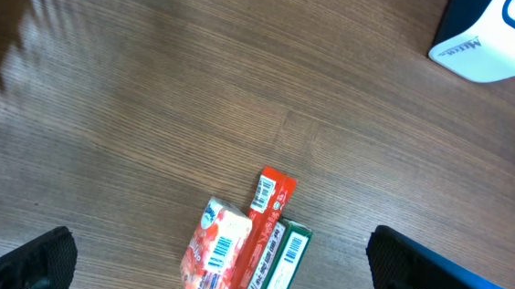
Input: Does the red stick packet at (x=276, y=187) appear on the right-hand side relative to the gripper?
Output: Yes
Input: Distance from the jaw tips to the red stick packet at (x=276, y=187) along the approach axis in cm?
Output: Around 16.2 cm
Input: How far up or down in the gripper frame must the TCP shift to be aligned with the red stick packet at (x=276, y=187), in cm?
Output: Down: 9.3 cm
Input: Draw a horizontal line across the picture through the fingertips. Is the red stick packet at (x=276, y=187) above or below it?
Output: Above
